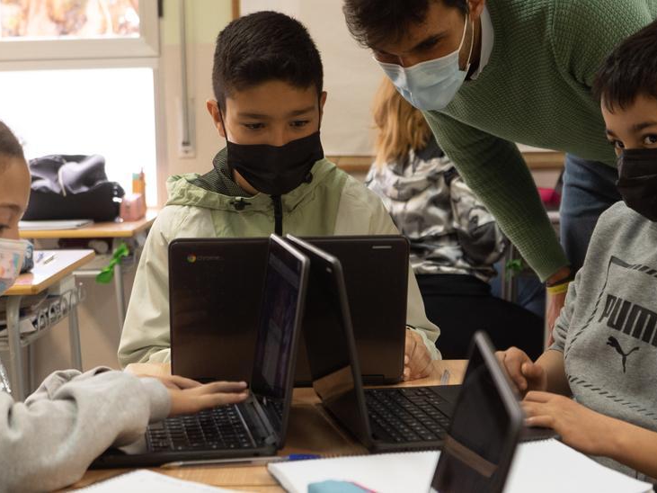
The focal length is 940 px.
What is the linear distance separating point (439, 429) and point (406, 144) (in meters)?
2.18

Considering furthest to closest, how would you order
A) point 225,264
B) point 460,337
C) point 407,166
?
point 407,166
point 460,337
point 225,264

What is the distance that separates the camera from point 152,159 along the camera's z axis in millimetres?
4513

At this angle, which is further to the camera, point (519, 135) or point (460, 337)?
point (460, 337)

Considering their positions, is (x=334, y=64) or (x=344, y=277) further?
(x=334, y=64)

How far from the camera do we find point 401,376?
148 centimetres

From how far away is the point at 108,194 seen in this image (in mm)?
3827

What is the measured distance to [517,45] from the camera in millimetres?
1720

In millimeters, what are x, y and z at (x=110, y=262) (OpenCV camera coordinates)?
(-872, 63, 3720)

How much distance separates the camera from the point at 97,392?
43.6 inches

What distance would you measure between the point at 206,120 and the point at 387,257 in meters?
3.07

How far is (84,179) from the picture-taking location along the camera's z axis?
3827 millimetres

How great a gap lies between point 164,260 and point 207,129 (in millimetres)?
2649

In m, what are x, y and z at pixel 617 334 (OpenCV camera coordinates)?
(0.43, 0.13, 1.42)

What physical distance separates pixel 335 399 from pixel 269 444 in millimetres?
136

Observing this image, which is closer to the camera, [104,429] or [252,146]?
[104,429]

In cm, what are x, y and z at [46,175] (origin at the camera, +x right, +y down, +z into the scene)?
(-117, -29, 386)

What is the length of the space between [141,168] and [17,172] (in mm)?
2730

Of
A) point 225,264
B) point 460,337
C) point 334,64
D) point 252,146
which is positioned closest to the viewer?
point 225,264

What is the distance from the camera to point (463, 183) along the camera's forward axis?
326 centimetres

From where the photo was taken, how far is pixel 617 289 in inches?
57.2

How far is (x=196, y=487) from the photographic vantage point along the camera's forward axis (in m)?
1.05

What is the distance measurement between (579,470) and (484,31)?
3.03 ft
